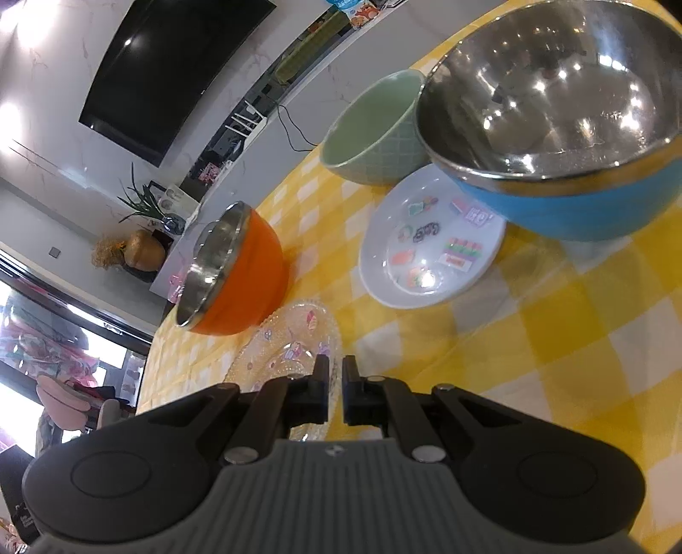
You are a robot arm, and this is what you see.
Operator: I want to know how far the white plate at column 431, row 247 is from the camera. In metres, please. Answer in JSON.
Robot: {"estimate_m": 0.17}
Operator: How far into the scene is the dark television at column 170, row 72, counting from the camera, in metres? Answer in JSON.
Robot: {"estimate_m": 1.21}
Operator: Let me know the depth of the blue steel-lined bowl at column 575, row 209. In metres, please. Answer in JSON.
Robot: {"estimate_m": 0.07}
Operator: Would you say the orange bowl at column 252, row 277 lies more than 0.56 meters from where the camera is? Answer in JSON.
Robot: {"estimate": false}
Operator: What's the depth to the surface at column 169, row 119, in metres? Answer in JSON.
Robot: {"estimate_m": 1.43}
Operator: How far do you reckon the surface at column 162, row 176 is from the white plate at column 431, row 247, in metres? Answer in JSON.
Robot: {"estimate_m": 2.14}
